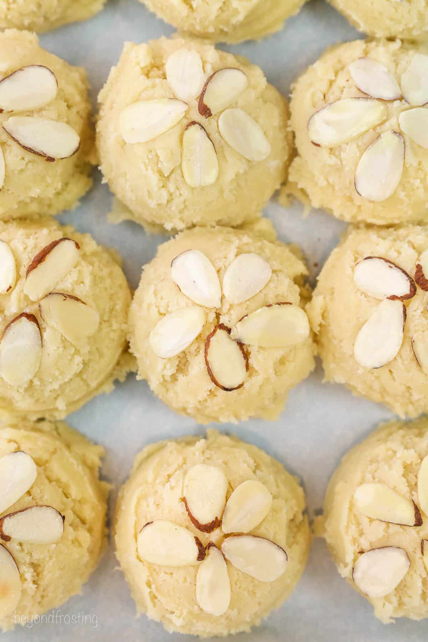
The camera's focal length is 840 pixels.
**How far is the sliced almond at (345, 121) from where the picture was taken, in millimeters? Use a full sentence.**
The camera is separated from the sliced almond at (345, 121) by 204 millimeters.

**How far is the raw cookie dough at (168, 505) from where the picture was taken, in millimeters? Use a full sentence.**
The camera is separated from the raw cookie dough at (168, 505) by 203 millimeters.

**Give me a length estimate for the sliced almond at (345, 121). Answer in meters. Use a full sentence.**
Judging from the image, the sliced almond at (345, 121) is about 0.020 meters long.

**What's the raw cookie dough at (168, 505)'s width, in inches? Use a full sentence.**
To grasp the raw cookie dough at (168, 505), the gripper must open about 1.8 inches.

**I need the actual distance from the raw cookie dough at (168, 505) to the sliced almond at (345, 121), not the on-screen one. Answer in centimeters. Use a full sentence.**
Going straight from the raw cookie dough at (168, 505) to the sliced almond at (345, 121) covers 10.2 centimeters.

